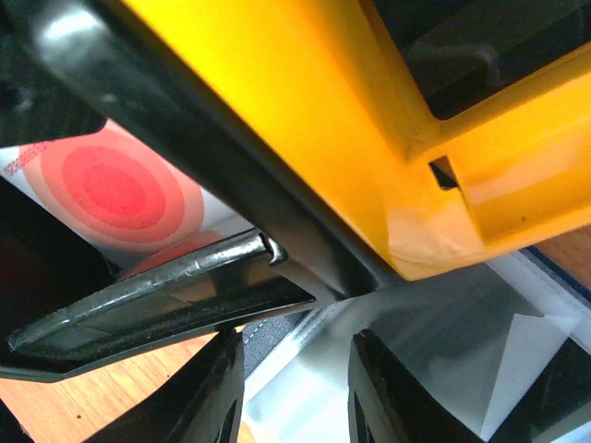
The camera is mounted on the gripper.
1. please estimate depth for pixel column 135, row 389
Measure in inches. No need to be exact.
6
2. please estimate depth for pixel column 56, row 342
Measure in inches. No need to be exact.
4
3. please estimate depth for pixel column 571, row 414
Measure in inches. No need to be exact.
3
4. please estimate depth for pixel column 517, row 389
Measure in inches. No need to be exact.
3
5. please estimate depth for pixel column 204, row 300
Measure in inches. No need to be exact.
3
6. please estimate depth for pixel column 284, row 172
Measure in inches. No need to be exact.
2
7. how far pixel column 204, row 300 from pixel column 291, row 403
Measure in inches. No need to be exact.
2
